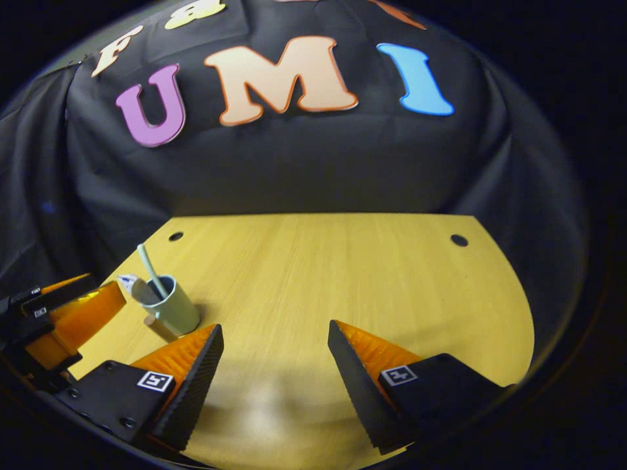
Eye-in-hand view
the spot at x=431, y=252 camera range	43.6 centimetres.
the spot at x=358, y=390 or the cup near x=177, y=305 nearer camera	The spot at x=358, y=390.
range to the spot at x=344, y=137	45.4 centimetres.
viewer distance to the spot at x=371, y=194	55.8 centimetres.
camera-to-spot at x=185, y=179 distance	56.0 centimetres.
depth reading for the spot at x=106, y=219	58.5 centimetres.
